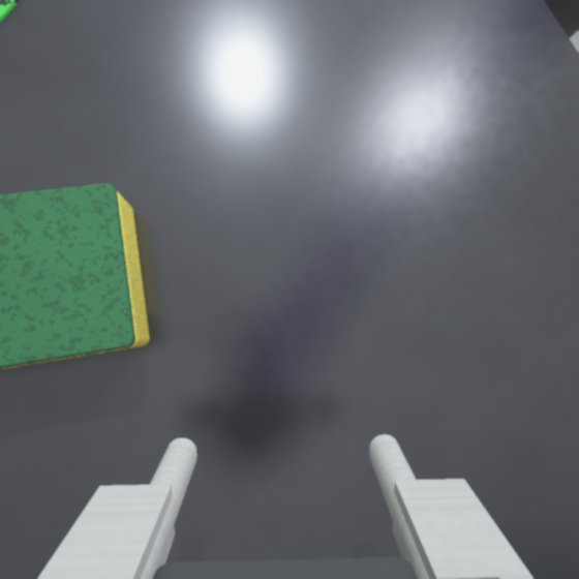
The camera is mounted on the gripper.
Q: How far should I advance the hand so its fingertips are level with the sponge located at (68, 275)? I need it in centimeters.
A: The sponge located at (68, 275) is 2.9 cm ahead.
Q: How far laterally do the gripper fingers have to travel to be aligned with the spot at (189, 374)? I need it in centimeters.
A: Should be 4.5 cm left.
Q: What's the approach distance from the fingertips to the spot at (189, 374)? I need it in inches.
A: 1.9 in from the fingertips.
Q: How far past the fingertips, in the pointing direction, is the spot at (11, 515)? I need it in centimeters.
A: 2.5 cm or so.
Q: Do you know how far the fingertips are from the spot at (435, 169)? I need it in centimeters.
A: approx 16.5 cm
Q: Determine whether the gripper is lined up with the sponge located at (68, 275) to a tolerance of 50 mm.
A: no
